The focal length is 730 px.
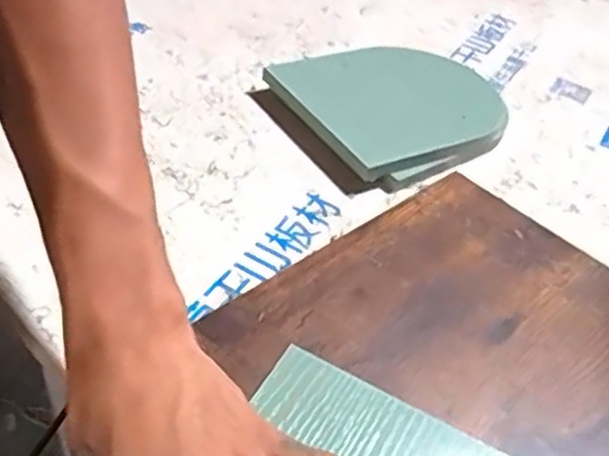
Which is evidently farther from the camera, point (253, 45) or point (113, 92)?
point (253, 45)

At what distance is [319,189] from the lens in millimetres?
533

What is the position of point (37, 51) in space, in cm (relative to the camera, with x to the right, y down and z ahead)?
(-11.9, -7.9, 31.7)

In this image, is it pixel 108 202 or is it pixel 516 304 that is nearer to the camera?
pixel 108 202

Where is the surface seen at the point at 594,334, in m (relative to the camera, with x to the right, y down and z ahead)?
(0.177, 0.065, 0.463)

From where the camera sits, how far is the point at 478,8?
2.642ft

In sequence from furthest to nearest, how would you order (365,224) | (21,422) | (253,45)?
1. (21,422)
2. (253,45)
3. (365,224)

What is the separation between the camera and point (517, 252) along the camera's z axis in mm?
509

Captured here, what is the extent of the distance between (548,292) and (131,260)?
28.6 cm

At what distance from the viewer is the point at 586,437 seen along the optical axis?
40.0 centimetres

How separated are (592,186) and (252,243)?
28.1cm

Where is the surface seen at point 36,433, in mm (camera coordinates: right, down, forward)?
(-471, 363, 1251)

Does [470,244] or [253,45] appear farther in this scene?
[253,45]

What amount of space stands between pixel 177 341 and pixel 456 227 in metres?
0.259

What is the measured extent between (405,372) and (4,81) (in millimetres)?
259

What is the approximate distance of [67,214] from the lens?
0.312 m

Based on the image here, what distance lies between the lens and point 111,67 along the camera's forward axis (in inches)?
13.20

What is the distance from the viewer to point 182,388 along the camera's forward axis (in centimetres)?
30.6

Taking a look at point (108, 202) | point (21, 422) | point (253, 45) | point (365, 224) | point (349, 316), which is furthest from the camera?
point (21, 422)

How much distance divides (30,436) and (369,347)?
3.378 feet

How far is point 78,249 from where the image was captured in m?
0.310

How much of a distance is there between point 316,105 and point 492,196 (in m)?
0.148

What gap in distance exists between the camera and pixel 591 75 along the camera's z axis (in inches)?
28.85
